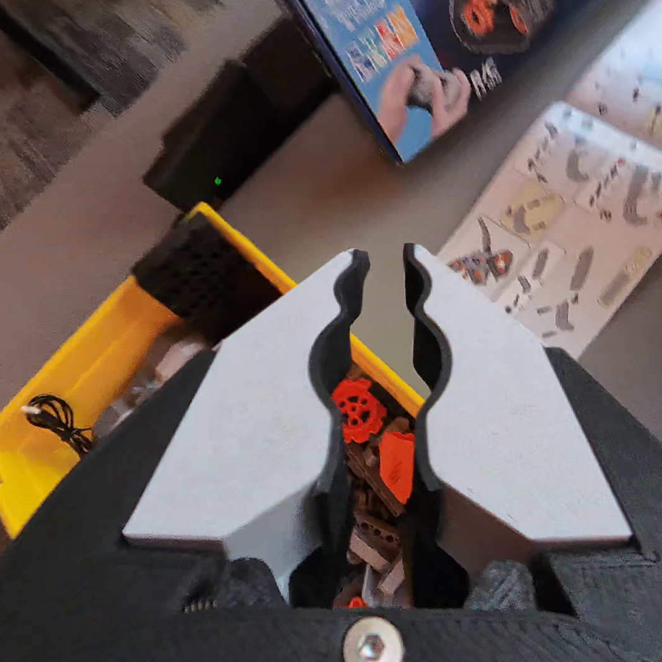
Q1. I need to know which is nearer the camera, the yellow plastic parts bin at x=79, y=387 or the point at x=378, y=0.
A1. the point at x=378, y=0

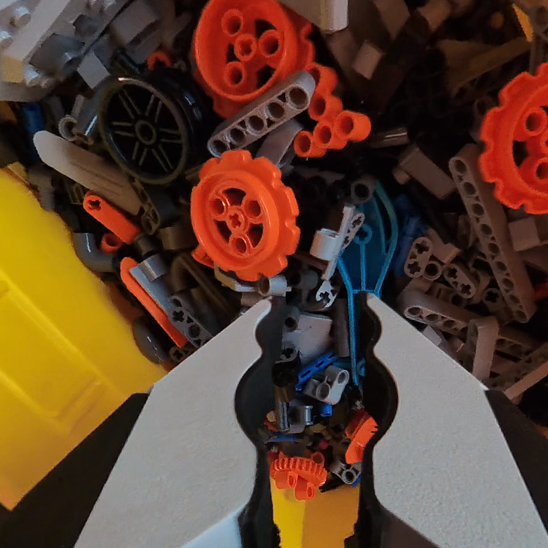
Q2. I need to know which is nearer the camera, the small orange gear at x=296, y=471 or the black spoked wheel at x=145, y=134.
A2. the black spoked wheel

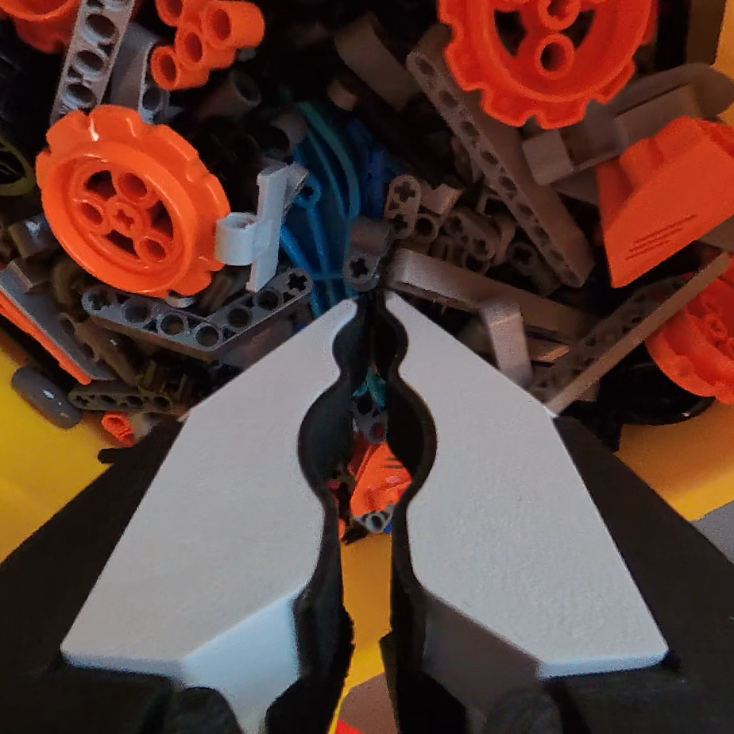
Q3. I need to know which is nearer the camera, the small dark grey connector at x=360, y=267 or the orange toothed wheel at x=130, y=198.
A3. the orange toothed wheel

